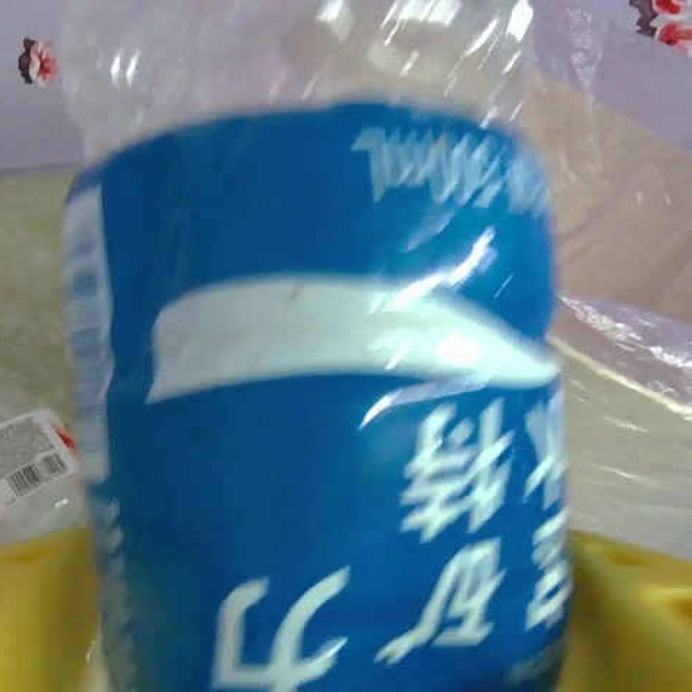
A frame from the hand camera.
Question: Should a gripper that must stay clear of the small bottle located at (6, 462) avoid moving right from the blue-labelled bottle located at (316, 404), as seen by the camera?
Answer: no

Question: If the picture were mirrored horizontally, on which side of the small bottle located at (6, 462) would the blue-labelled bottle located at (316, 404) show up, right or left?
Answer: left

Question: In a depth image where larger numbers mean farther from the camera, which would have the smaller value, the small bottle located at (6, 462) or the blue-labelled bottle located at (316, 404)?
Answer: the blue-labelled bottle

